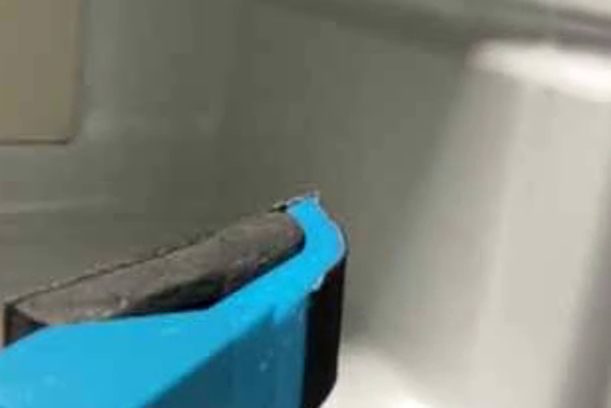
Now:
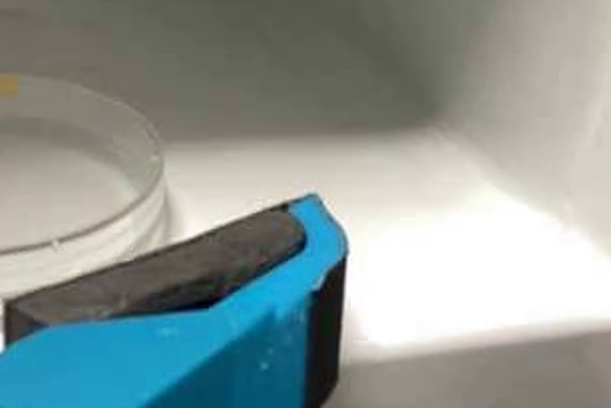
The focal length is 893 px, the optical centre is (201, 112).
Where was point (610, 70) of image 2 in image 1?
[490, 305]
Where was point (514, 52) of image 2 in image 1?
[419, 282]
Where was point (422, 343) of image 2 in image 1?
out of view
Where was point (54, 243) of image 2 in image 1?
out of view
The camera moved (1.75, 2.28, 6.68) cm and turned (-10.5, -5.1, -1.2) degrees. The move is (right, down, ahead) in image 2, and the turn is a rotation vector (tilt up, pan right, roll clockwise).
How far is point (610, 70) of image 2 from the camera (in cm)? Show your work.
Same point in image 1: (490, 305)
Lens distortion: small
With the camera's turn undone = (490, 305) rotated by (10.5, 5.1, 1.2) degrees = (570, 149)
Disparity in y = 149 − 70 = 79 px
Pixels from centre = 149 − 112 = 37 px
Depth = (focal length × move down − pixels from centre × move ahead) / disparity = (893 × 2.28 − 37 × 6.68) / 79 = (2036.04 − 247.16) / 79 = 1788.88 / 79 = 22.6 cm
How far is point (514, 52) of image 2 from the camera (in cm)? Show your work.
Same point in image 1: (419, 282)
Lens distortion: small
With the camera's turn undone = (419, 282) rotated by (10.5, 5.1, 1.2) degrees = (499, 124)
Disparity in y = 124 − 52 = 72 px
Pixels from centre = 124 − 112 = 12 px
Depth = (focal length × move down − pixels from centre × move ahead) / disparity = (893 × 2.28 − 12 × 6.68) / 72 = (2036.04 − 80.16) / 72 = 1955.88 / 72 = 27.2 cm
